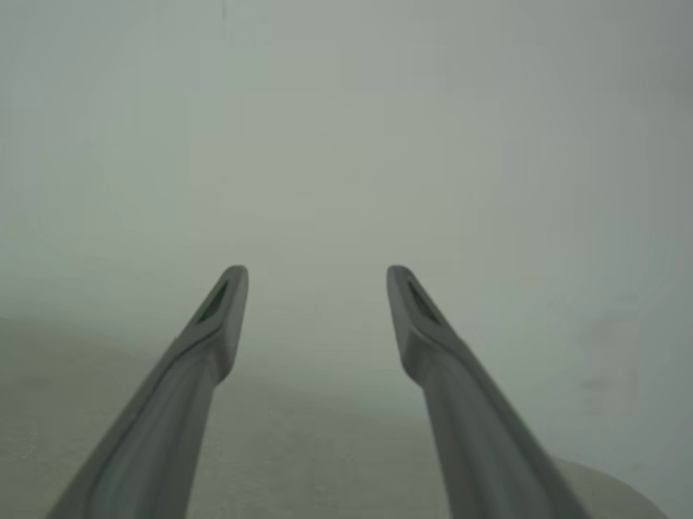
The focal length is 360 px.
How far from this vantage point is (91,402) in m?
0.35

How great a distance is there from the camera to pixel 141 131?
0.57 meters

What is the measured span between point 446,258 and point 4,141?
854 millimetres

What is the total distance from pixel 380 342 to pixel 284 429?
25.8cm

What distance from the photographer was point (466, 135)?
0.52 meters

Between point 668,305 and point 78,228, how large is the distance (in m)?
1.00

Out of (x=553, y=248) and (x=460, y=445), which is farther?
(x=553, y=248)

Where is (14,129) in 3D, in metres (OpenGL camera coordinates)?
(-0.638, 0.252, -0.598)

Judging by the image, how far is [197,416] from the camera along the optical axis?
2.65 inches

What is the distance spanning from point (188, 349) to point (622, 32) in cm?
65.4

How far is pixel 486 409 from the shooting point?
0.225 ft

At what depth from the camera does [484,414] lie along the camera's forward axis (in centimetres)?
6.8

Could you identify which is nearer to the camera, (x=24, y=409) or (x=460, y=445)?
(x=460, y=445)

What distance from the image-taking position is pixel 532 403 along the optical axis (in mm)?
595

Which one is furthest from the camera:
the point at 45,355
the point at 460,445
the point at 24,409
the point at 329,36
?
the point at 329,36

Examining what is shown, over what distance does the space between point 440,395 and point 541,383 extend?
24.05 inches

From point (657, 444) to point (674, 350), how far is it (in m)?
0.17

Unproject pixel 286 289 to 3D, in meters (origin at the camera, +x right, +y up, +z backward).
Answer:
(-0.103, -0.050, -0.599)

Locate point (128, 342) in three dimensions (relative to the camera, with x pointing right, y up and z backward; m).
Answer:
(-0.432, -0.164, -0.659)

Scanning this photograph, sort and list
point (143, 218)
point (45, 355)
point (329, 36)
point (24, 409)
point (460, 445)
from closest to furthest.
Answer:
point (460, 445) → point (24, 409) → point (45, 355) → point (329, 36) → point (143, 218)

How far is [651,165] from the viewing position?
0.51 meters

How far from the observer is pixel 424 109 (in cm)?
52.1

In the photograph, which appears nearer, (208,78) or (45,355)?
(45,355)
